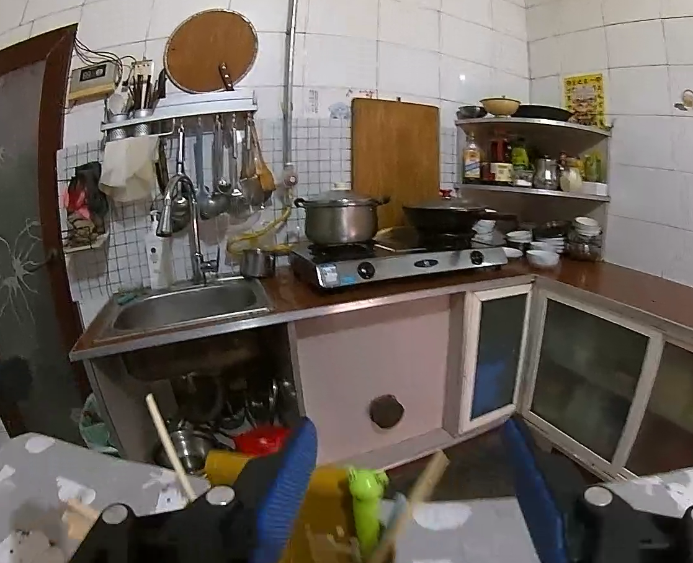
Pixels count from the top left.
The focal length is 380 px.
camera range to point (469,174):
68 inches
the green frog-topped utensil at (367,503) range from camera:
7 inches
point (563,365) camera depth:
49 inches
